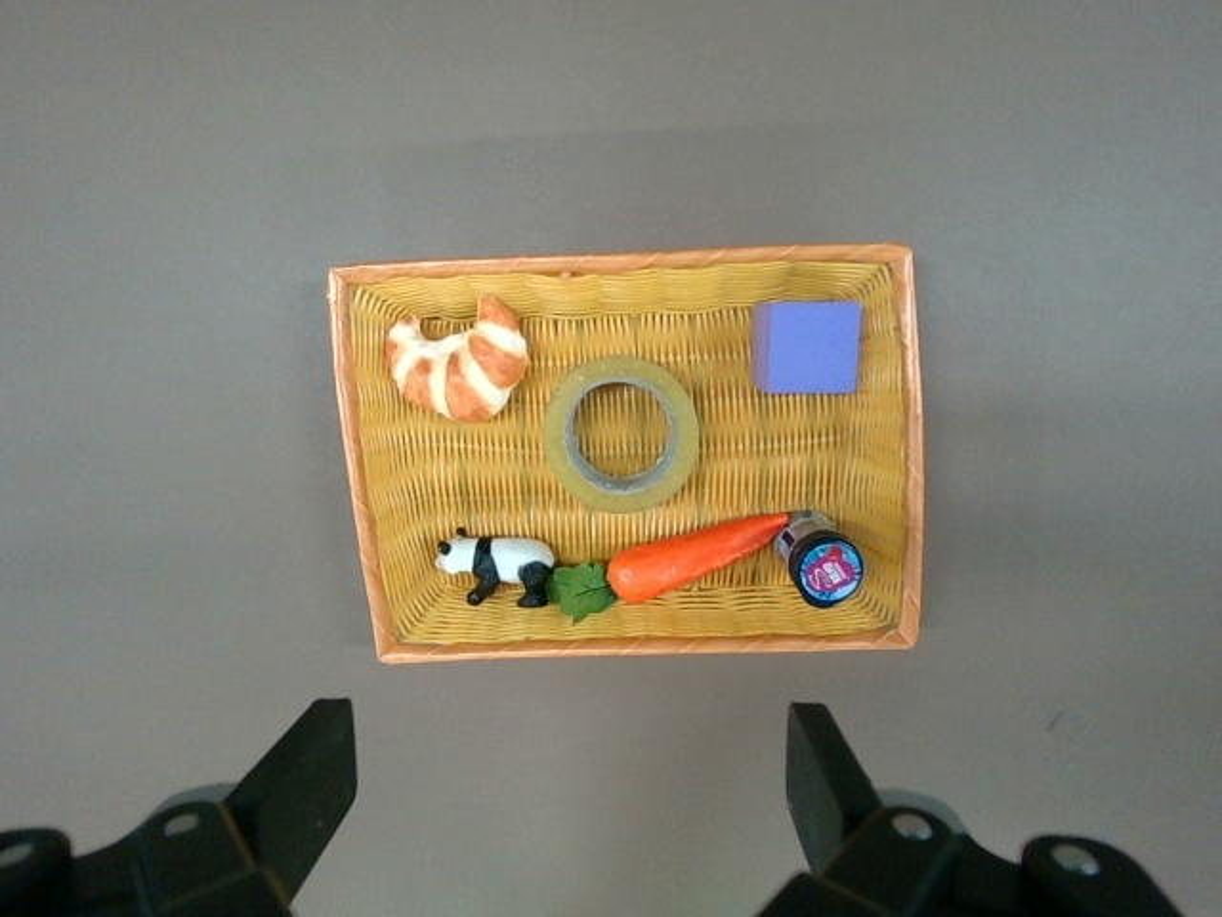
(1) What is the longest measurement of the basket near (842, 457)? Give it in mm. Just the number.
Solution: 397
(2) How wide is the basket near (842, 457) from the gripper's point of view? Give it in mm. Just the number.
Solution: 279
(3) Range to the tape near (604, 491)? Give it in mm. Just the number.
Solution: 530
(4) How far are the tape near (604, 491) and the basket near (842, 457) from each other? Give it in mm. Just the number.
Solution: 185
(5) Does the tape near (604, 491) measure less than 60 mm from side to side? True or false?
Solution: false
(6) How far back from the lens is the basket near (842, 457)? Give it in mm. Just the number.
Solution: 562
